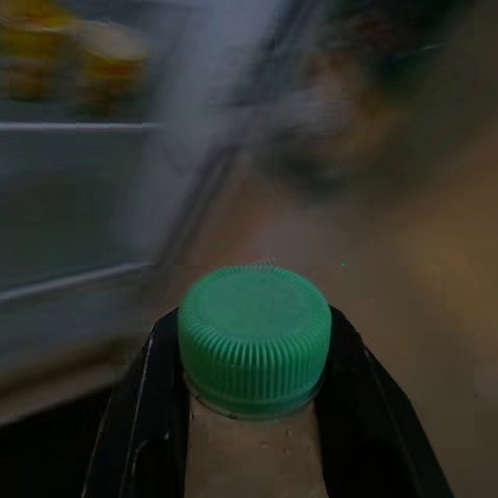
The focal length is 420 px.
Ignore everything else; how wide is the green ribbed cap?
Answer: 1 inch
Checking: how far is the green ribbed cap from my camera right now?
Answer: 3 inches
